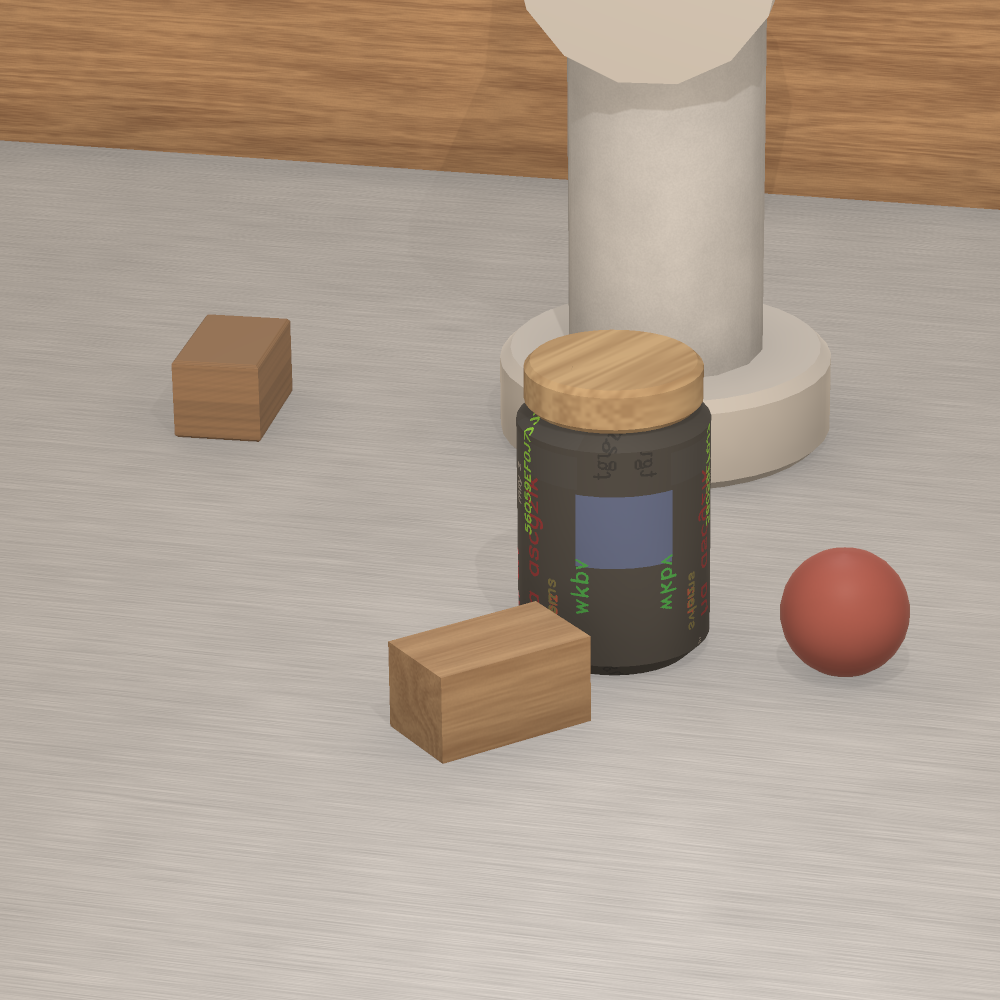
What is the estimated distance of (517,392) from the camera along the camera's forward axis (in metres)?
1.53

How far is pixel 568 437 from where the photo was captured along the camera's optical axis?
1.34 m

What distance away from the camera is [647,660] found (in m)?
1.36

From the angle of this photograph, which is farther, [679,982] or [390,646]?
[390,646]

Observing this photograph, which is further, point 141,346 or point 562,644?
point 141,346

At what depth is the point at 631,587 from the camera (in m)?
1.35

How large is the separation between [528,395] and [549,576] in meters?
0.06

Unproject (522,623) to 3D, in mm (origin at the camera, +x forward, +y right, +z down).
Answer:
(1335, 7, 40)

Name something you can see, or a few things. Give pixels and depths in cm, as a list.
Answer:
- block [489, 681]: 130.9 cm

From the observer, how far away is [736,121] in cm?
149.0

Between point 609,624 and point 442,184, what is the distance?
1.699ft

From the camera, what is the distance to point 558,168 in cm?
183.9

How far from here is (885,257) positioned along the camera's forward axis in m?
1.74

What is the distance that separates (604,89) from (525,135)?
1.161ft

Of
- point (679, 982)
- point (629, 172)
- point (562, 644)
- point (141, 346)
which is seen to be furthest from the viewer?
point (141, 346)

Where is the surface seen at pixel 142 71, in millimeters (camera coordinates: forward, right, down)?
(1871, -162, -194)

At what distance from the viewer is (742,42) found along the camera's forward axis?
144.7cm

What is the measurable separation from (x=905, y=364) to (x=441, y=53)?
1.025ft
